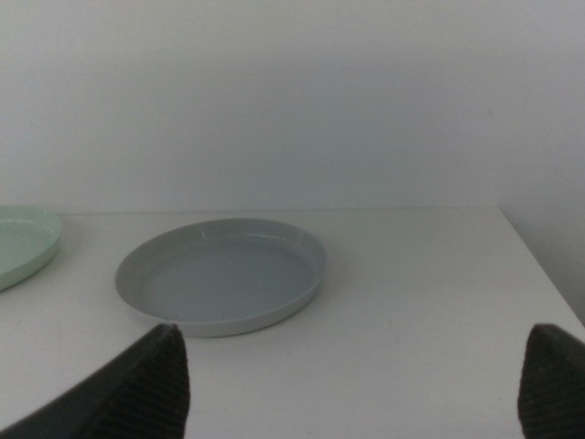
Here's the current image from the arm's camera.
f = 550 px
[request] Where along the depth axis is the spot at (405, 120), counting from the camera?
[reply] 23.8 inches
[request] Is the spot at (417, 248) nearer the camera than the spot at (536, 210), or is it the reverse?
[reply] the spot at (417, 248)
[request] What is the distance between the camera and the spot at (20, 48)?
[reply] 23.0 inches
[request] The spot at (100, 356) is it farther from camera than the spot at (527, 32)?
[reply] no
